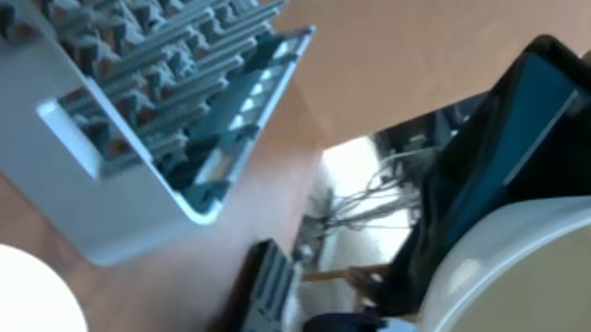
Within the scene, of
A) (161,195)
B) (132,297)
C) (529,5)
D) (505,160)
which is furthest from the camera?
(529,5)

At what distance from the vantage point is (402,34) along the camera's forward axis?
0.85m

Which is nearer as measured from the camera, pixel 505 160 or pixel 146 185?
pixel 505 160

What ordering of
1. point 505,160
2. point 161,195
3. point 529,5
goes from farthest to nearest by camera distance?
point 529,5, point 161,195, point 505,160

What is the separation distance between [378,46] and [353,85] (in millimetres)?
81

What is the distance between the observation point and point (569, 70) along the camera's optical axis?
0.17 m

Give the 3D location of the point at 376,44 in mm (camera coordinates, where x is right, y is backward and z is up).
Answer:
(130, -871, 190)

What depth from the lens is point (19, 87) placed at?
38.6 centimetres

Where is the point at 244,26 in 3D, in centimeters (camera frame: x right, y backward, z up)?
(-6.1, -74.5, 17.9)

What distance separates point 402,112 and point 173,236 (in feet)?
1.88

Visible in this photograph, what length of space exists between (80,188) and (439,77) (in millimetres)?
616

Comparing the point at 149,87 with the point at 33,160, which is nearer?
the point at 33,160

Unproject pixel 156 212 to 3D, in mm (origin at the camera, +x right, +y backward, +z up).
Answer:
(-99, -425, -35)

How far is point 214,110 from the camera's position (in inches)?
24.99

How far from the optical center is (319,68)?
0.91 meters

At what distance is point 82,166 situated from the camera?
411 mm

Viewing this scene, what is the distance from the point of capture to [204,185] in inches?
19.50

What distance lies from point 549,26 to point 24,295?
2.467 ft

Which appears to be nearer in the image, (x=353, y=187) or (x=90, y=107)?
(x=90, y=107)

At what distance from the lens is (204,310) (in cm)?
55.6

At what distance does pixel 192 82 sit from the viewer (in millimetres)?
626

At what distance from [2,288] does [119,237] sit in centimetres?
9.7

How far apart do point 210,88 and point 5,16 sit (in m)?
0.28
